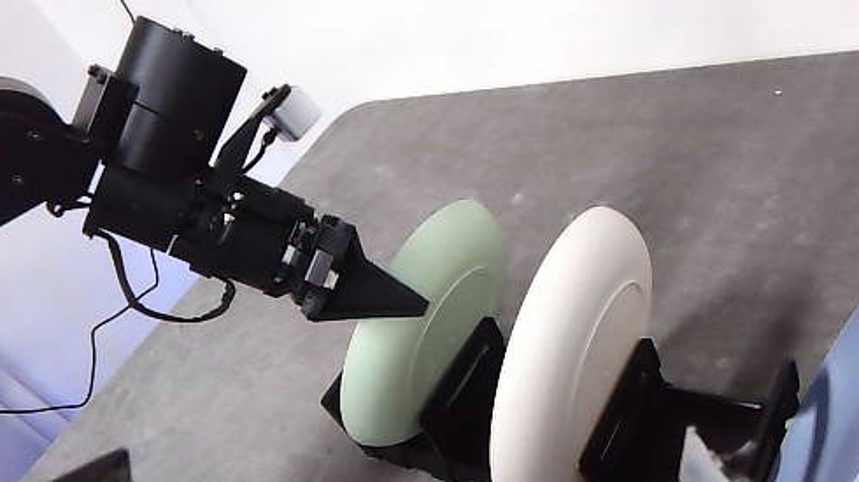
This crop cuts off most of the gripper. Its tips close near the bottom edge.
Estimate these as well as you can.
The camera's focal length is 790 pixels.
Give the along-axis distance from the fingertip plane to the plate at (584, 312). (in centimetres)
25.4
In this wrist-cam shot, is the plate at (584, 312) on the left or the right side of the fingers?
right
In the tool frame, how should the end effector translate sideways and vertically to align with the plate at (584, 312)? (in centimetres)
8.5 to the right, then 6.7 down
